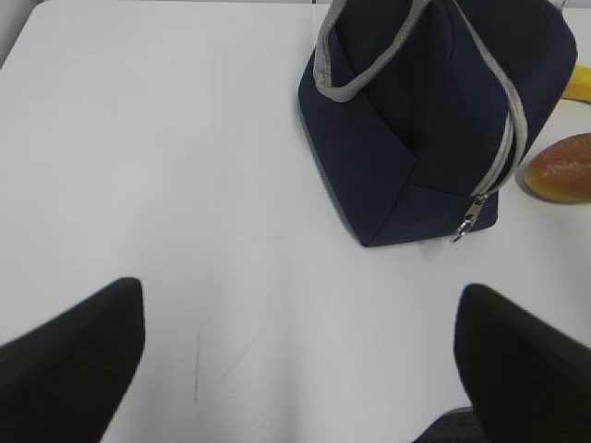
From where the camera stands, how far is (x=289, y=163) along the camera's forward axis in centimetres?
46.3

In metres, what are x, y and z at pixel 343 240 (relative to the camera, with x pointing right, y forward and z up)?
(0.042, 0.405, -0.030)

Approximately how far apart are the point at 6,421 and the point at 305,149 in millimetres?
429

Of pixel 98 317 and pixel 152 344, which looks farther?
pixel 152 344

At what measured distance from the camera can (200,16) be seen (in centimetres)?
64.2

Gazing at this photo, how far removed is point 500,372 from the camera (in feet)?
0.31

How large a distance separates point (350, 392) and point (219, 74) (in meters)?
0.40

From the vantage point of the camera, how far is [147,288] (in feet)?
1.22

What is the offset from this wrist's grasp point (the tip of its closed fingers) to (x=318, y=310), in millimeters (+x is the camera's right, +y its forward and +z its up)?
(16, 242, -51)

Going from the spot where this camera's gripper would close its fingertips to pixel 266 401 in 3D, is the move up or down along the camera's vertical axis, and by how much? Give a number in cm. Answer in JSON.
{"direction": "down", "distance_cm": 10.5}

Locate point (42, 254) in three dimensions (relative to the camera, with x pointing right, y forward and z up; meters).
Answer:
(-0.216, 0.390, -0.041)

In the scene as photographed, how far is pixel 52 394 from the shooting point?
0.241ft

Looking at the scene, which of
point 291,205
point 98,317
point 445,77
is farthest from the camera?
point 291,205

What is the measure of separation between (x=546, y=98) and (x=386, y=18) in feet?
0.43

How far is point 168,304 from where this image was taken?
1.192 ft

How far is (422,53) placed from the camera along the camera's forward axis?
12.85 inches

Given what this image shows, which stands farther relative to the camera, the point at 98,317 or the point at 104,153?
the point at 104,153

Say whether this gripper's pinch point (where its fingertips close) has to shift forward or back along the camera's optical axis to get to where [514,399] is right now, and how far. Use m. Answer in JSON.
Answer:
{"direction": "back", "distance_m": 0.032}

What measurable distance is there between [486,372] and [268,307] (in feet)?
0.90

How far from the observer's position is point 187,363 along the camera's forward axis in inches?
13.17

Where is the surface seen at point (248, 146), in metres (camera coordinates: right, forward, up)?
(-0.049, 0.479, 0.064)

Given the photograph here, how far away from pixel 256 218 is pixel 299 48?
0.928ft

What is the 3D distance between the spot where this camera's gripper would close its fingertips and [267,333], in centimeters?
24.0

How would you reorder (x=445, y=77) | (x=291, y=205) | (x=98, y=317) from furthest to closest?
(x=291, y=205), (x=445, y=77), (x=98, y=317)

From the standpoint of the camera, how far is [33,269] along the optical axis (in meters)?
0.38

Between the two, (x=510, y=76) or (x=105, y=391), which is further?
(x=510, y=76)

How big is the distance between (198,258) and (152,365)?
93 mm
